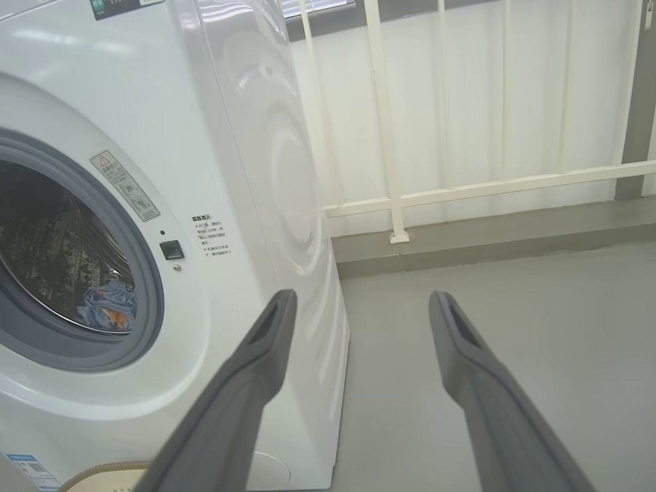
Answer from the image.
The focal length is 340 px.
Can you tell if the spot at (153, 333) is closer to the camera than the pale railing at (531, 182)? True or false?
True
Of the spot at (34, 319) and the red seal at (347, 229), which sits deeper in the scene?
Red seal not found
